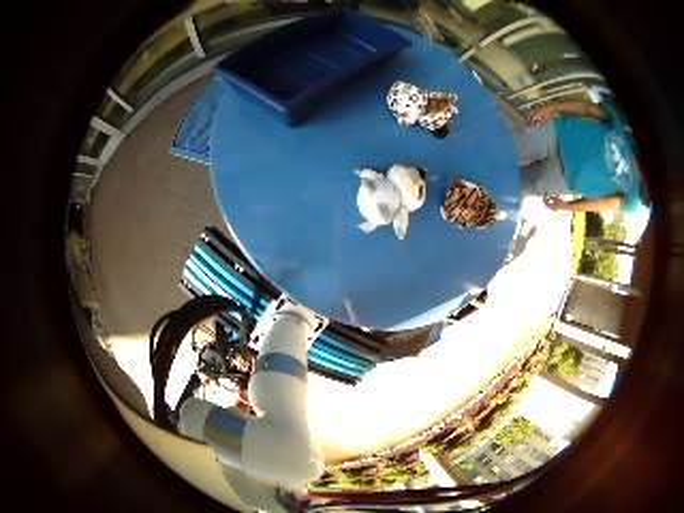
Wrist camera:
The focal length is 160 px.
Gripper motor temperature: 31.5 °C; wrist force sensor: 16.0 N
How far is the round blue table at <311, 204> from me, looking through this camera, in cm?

29.0 centimeters

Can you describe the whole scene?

A wide, circular view shows a blue table holding three plush toys and an open blue bin. A person in a teal shirt stands beside the table, and a white robot arm is visible in the lower part of the view. Sunlight falls on the ground, and some greenery can be seen beyond.

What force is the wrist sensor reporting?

The wrist force sensor is reporting 16.0 N.

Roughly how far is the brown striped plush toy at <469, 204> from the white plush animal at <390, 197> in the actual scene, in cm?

19.7 centimeters

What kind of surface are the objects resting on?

They are resting on a blue tabletop with a rounded edge.

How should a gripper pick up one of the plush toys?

Close gently around the middle of its soft body and lift it slowly, without pulling on any ears or limbs.

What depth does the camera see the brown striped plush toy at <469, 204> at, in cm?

30.7 centimeters

